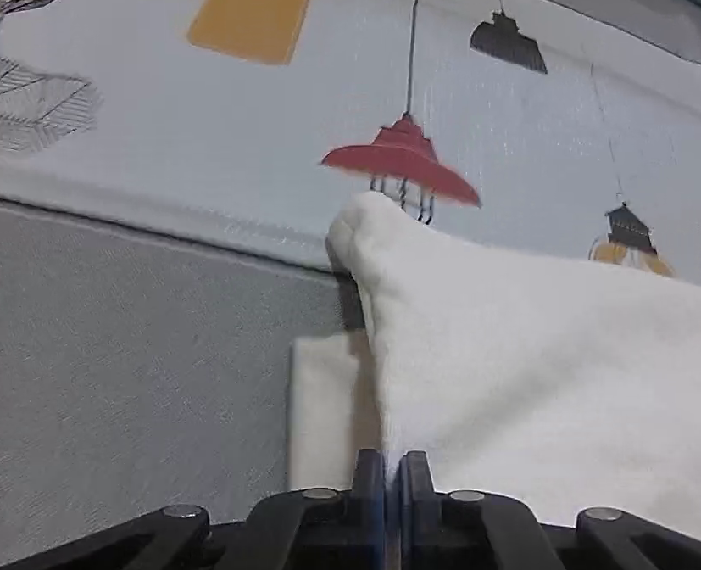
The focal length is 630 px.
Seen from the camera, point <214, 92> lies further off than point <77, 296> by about eight centimetres.
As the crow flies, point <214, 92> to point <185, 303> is twelve centimetres.
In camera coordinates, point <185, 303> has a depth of twenty-four centimetres.
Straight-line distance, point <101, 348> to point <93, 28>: twenty centimetres.
